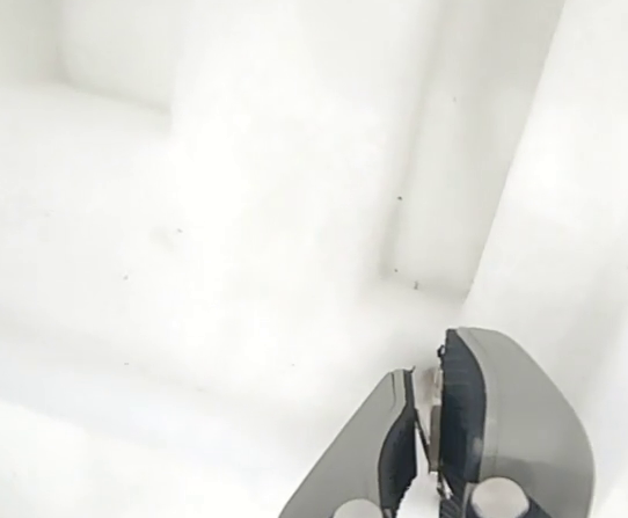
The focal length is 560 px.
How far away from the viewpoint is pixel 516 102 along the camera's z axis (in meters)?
0.111

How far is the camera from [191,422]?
0.676 ft

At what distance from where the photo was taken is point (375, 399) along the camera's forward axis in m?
0.110

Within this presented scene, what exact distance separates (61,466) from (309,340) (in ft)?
0.498

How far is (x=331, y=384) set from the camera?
16.6 cm

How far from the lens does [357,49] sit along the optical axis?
121 millimetres

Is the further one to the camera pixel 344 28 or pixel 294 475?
pixel 294 475

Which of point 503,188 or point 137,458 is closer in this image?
point 503,188

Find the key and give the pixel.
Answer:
(436,438)

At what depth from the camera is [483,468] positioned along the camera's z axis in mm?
85

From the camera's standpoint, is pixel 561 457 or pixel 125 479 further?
pixel 125 479

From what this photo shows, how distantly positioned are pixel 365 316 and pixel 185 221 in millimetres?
52

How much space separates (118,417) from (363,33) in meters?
0.168

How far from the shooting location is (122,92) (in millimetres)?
149

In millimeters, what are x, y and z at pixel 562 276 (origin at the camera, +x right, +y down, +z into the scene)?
(55, 3, 119)

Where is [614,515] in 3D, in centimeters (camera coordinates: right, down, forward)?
(10.1, 8.7, 16.3)

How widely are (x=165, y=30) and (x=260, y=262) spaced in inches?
2.13

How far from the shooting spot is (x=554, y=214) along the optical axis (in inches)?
4.50
